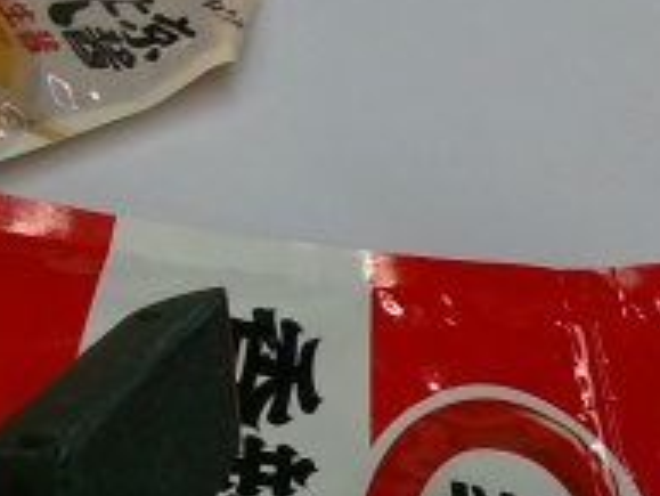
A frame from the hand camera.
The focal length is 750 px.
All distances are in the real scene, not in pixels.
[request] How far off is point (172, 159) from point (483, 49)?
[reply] About 109mm.
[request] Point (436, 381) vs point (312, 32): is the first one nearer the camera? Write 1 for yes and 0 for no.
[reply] 1
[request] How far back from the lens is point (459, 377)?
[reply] About 164mm.
